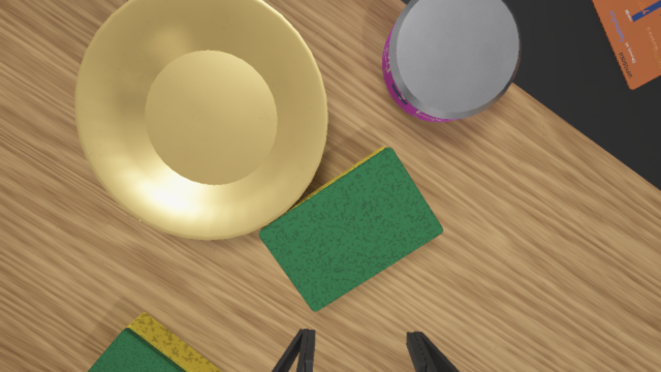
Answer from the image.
Estimate the real-world distance between the sponge at (351, 228) and the card at (633, 36). Use centimeters. Tell me briefly. It's about 24.9 cm.
Quick one: depth of the can at (451, 57) in centimeters? Tell me briefly. 19.7 cm.
Looking at this photo, what's the depth of the card at (633, 36) in centimeters? Tell me briefly. Maybe 22.9 cm.
What's the camera's distance to the sponge at (351, 228) in centimeters? Tell me briefly. Somewhere near 21.9 cm.
What's the depth to the spot at pixel (260, 151) in centimeters? Tell me briefly. Around 23.5 cm.
What's the distance from my viewpoint to the plate at (201, 114) in centimeters? Tell me briefly. Close to 23.2 cm.
How far from the camera would you say the spot at pixel (182, 182) is in centimeters? Tell me briefly. Maybe 23.7 cm.
